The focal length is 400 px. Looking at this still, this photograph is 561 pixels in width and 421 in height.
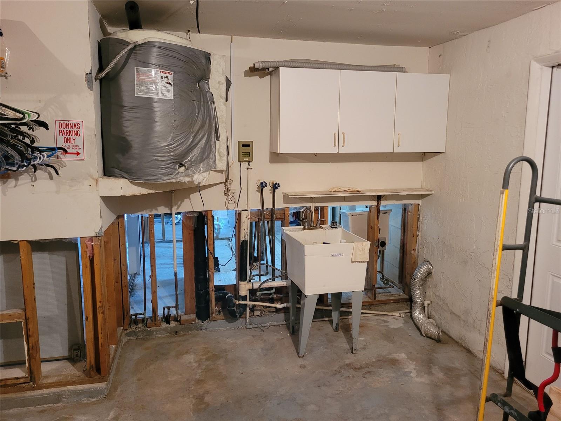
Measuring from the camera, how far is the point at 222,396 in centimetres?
253

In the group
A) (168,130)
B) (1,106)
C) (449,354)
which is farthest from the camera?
(449,354)

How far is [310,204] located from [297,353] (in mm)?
1216

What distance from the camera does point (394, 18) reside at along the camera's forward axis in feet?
8.55

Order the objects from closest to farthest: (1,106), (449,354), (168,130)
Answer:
1. (1,106)
2. (168,130)
3. (449,354)

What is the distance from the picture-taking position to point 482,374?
1676 mm

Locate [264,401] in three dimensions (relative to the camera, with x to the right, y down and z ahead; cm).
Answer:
(-10, 119, 248)

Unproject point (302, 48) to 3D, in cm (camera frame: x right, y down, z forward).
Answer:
(18, -130, 322)

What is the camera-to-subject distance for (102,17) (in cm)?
259

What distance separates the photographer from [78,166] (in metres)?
2.28

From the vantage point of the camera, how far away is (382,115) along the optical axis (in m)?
3.14

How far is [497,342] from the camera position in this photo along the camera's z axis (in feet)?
9.17

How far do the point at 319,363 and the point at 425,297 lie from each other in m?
1.27

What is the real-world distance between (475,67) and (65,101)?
9.08 ft

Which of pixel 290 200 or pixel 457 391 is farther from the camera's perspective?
pixel 290 200

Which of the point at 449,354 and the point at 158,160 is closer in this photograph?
the point at 158,160

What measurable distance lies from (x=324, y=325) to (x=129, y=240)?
7.64ft

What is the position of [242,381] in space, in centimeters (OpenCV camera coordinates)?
(-25, 115, 268)

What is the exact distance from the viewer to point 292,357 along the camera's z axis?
298 cm

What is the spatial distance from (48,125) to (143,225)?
1.75 m

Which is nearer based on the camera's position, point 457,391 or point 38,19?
point 38,19

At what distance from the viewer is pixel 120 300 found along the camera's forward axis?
319 cm

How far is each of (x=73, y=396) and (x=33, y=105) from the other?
1.74 metres
